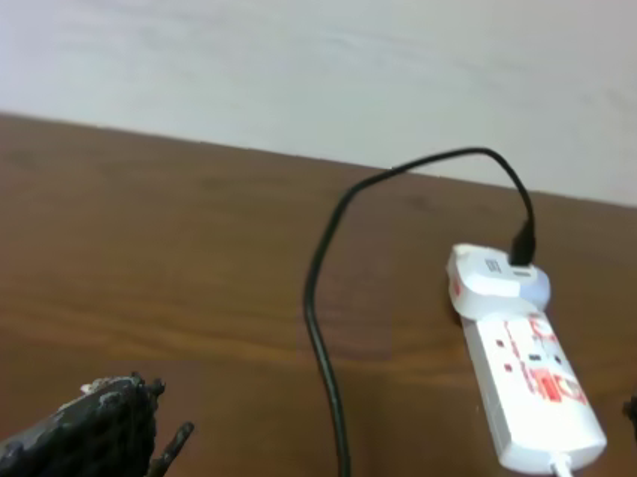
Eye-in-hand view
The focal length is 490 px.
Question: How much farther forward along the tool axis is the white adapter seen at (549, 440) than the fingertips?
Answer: 13.4 centimetres

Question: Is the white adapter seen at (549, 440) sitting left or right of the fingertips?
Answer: right

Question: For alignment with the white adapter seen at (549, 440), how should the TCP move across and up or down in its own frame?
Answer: right: 9.2 centimetres / down: 14.6 centimetres

